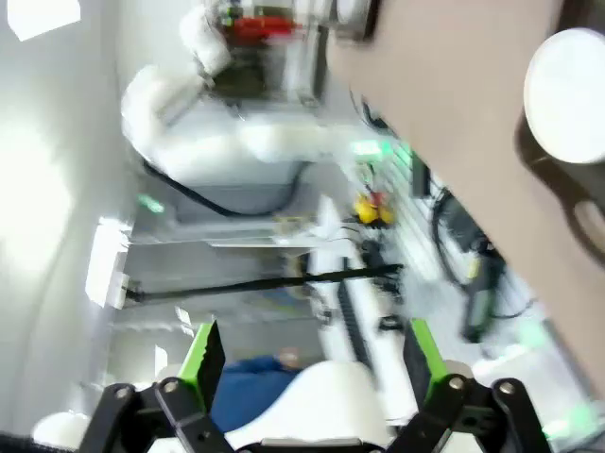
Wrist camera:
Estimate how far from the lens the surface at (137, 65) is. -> The z-distance from the camera to the surface at (137, 65) is 350.6 centimetres.
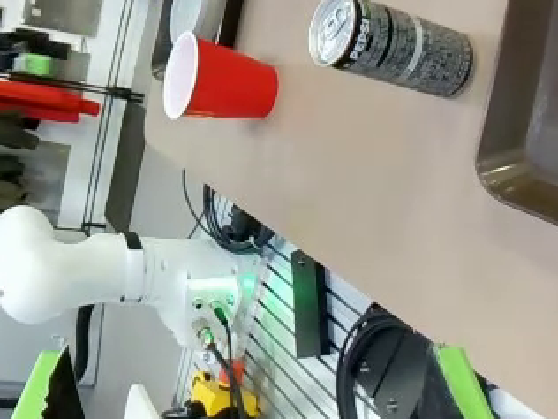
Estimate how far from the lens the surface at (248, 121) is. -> The z-distance from the camera to the surface at (248, 121) is 76.5 centimetres.
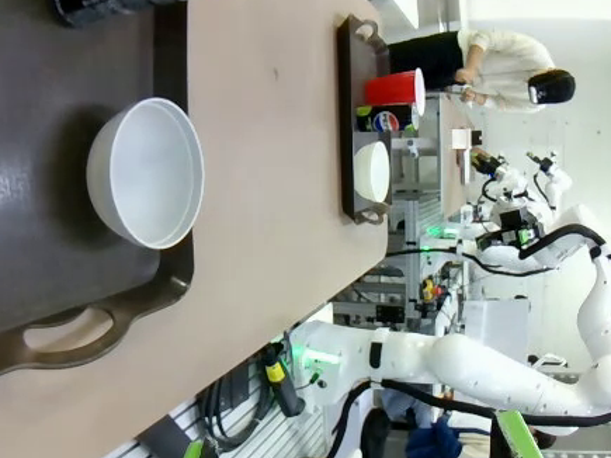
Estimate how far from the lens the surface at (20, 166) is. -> The z-distance from the camera to the surface at (20, 166) is 31.1 centimetres.
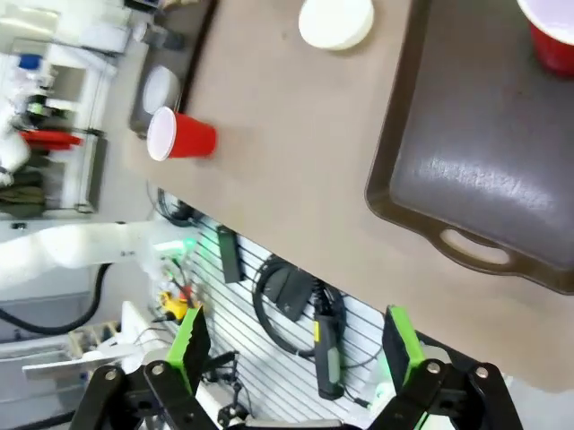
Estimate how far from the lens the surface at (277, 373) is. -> The z-distance from the camera to the surface at (277, 373) is 71.3 centimetres.
